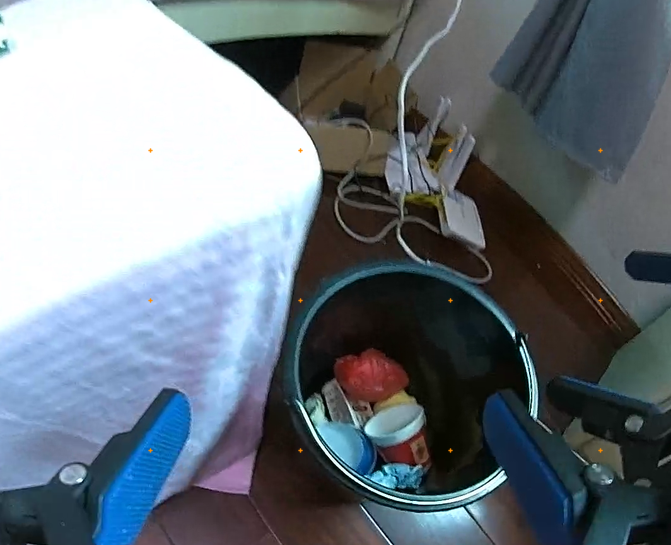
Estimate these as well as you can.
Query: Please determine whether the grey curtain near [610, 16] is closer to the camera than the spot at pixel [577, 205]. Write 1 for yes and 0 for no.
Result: 1
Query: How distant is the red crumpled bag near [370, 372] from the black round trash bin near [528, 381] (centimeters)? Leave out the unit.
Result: 20
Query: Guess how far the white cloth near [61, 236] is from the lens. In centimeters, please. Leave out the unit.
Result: 10
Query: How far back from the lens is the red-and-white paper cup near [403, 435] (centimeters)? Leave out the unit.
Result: 41
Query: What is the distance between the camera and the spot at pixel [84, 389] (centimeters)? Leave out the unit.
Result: 14
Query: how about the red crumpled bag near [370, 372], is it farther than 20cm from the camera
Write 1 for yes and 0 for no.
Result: 1
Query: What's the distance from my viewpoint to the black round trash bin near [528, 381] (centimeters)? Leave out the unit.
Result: 33
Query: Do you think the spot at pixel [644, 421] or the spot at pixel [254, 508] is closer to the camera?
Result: spot at pixel [644, 421]
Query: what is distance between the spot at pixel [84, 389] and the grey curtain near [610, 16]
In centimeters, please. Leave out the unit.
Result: 74
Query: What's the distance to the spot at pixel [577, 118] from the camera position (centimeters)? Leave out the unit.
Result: 50
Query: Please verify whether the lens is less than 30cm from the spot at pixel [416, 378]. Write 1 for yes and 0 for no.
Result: 0
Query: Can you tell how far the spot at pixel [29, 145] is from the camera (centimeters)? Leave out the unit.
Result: 12
